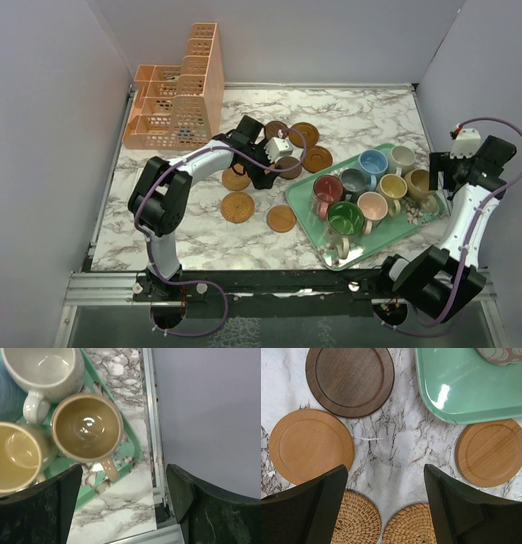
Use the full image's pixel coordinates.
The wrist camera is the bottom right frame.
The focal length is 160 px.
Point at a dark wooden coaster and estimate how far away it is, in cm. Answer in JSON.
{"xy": [350, 378], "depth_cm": 16.5}
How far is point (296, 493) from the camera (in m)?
0.081
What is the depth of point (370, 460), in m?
0.189
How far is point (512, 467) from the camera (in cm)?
20.0
